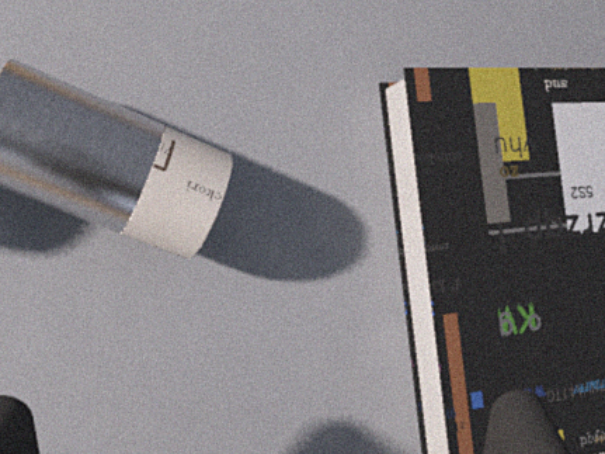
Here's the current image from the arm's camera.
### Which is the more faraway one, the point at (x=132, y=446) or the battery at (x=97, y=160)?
The point at (x=132, y=446), it's more distant.

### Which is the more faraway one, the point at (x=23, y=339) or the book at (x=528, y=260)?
The book at (x=528, y=260), it's more distant.

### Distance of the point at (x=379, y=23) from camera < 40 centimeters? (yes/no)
yes

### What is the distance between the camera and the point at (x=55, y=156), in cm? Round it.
The depth is 14 centimeters.

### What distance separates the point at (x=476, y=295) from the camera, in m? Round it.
I'd estimate 0.19 meters.

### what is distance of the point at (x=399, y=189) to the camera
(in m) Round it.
Approximately 0.19 meters.

